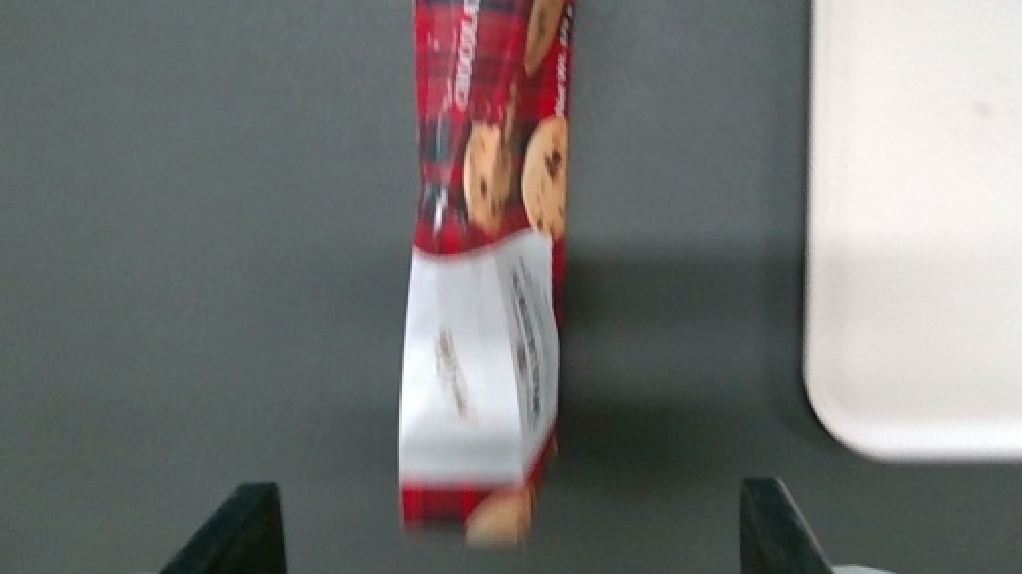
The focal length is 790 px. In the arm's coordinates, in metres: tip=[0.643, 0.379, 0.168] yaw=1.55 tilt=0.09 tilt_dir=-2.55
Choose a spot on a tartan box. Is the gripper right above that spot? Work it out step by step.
Tartan box: at (493, 138)
Going straight down, the gripper lands at: (543, 352)
Offset right in the image ≈ -0.011 m
Offset up in the image ≈ 0.074 m
Image right, in the arm's axes = (cos(yaw), sin(yaw)) = (cos(1.55), sin(1.55)) = (0.021, 1.000)
Image up, in the arm's axes = (-sin(yaw), cos(yaw)) = (-1.000, 0.021)
Move = offset right × image right + offset up × image up = -0.011 × (0.021, 1.000) + 0.074 × (-1.000, 0.021) = (-0.074, -0.009) m
Target = tip + move = (0.643, 0.379) + (-0.074, -0.009) = (0.569, 0.370) m
Length of the move = √((-0.074)² + (-0.009)²) = 0.075 m
Lined up (within 0.02 m)? 0.075 ≥ 0.02, so no
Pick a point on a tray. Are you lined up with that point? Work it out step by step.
Tray: at (1014, 122)
Going straight down, the gripper lands at: (543, 352)
Offset right in the image ≈ 0.182 m
Offset up in the image ≈ 0.080 m
Image right, in the arm's axes = (cos(yaw), sin(yaw)) = (cos(1.55), sin(1.55)) = (0.021, 1.000)
Image up, in the arm's axes = (-sin(yaw), cos(yaw)) = (-1.000, 0.021)
Move = offset right × image right + offset up × image up = 0.182 × (0.021, 1.000) + 0.080 × (-1.000, 0.021) = (-0.076, 0.184) m
Target = tip + move = (0.643, 0.379) + (-0.076, 0.184) = (0.567, 0.563) m
Length of the move = √((-0.076)² + 0.184²) = 0.199 m
Lined up (within 0.02 m)? 0.199 ≥ 0.02, so no
